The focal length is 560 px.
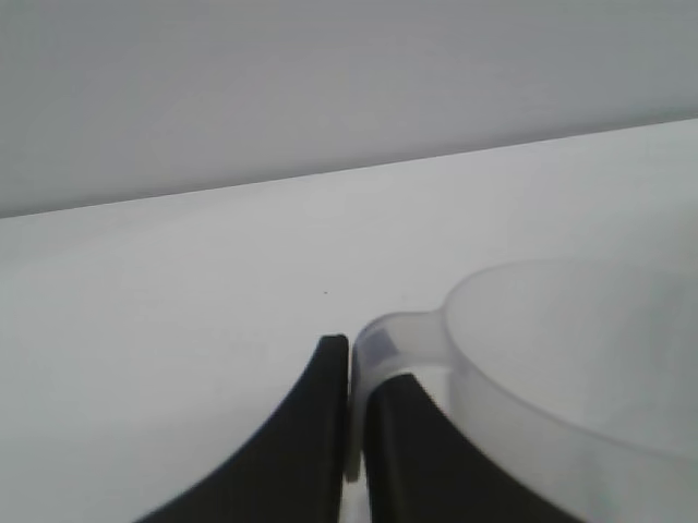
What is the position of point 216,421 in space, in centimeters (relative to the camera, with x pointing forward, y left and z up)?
(20.6, 5.1, -6.3)

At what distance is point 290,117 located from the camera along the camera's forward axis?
0.34 meters

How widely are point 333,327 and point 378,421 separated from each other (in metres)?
0.15

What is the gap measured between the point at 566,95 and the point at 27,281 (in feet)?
1.06

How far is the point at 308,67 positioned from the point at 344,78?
0.02 m

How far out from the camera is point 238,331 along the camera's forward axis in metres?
0.24

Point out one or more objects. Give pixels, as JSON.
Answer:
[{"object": "rice scoop", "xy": [566, 359]}]

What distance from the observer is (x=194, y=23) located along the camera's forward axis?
0.30 m

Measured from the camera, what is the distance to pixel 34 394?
0.742 ft

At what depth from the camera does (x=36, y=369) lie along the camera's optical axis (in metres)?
0.24

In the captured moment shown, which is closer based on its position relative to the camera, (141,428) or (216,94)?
(141,428)

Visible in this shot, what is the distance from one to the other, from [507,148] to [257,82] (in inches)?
6.24

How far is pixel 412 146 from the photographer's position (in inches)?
14.16

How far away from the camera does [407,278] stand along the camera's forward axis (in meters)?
0.26

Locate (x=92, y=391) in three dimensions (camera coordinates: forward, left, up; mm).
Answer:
(224, 104, -57)

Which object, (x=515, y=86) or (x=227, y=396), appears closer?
(x=227, y=396)

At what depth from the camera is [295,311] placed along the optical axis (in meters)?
0.25

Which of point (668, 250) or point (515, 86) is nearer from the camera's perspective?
point (668, 250)
